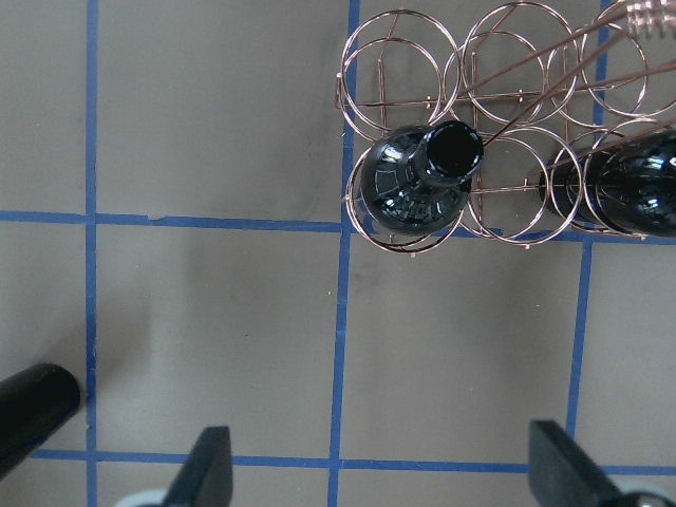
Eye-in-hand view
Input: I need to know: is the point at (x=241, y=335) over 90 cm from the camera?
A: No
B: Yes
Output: A
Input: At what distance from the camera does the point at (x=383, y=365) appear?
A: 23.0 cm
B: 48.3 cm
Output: B
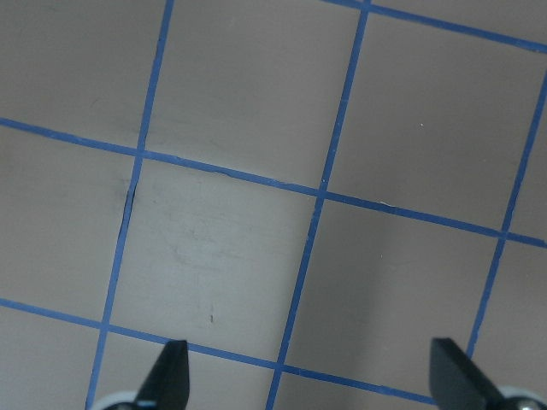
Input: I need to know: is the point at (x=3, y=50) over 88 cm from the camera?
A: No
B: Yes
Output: A
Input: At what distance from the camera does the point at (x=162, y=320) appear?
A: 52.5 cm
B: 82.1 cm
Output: A
